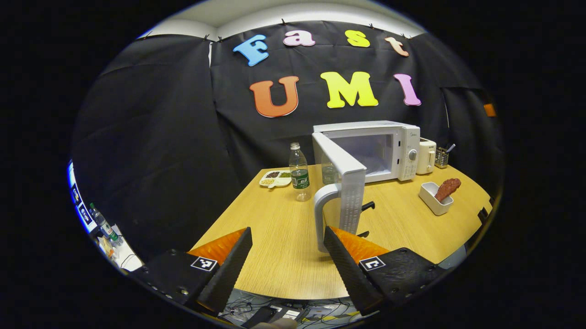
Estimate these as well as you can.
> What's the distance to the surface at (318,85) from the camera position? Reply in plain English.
The surface at (318,85) has a depth from the camera of 725 mm.
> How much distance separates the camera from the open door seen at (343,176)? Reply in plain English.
The range from the camera to the open door seen at (343,176) is 139 mm.
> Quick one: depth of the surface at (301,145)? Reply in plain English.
The surface at (301,145) sits 836 mm from the camera.
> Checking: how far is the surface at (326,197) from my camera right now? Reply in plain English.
The camera depth at the surface at (326,197) is 169 mm.
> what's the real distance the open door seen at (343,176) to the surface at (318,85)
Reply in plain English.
The direct distance between the open door seen at (343,176) and the surface at (318,85) works out to 817 mm.
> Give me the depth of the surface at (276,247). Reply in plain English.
The distance between the lens and the surface at (276,247) is 301 mm.
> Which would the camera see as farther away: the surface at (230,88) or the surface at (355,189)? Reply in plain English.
Of the surface at (230,88) and the surface at (355,189), the one with the larger depth is the surface at (230,88).
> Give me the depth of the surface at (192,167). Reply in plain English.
The surface at (192,167) lies at roughly 664 mm from the camera.
